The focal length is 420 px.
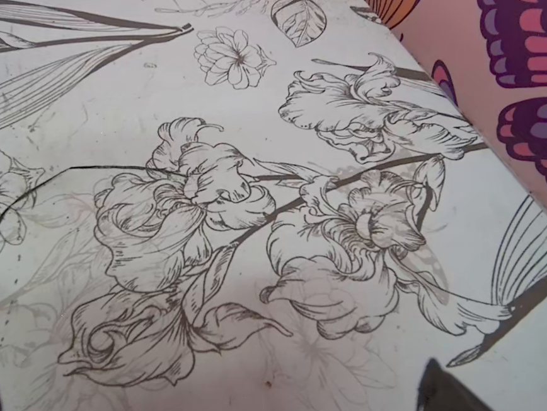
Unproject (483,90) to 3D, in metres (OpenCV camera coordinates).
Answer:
(0.162, -0.086, 0.358)

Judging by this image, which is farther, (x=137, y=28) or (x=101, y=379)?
(x=137, y=28)

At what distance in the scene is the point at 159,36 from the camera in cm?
28.4

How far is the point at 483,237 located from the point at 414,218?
3.6 cm

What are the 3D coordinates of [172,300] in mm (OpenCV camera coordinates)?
(-45, 38, 186)

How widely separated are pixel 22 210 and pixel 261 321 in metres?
0.122

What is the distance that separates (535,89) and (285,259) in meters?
0.230

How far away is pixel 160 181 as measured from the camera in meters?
0.217

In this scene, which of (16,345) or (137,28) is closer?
(16,345)

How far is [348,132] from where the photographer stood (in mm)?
270

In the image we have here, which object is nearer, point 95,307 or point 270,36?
point 95,307

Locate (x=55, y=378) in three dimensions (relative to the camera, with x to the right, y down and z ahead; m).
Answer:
(-0.084, 0.061, 0.158)

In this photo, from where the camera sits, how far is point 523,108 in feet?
1.085

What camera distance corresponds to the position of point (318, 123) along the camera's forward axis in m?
0.269

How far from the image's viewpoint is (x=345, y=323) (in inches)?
7.87

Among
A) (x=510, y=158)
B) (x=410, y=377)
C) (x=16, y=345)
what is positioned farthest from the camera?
(x=510, y=158)

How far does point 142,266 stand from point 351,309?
9.6 cm

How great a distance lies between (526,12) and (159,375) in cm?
32.2

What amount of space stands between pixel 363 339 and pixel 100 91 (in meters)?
0.191

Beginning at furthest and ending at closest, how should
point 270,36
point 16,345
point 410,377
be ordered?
point 270,36
point 410,377
point 16,345

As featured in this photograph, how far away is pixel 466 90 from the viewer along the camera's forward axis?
1.218ft

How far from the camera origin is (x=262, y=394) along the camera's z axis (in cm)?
17.5

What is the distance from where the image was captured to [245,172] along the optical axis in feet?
0.768
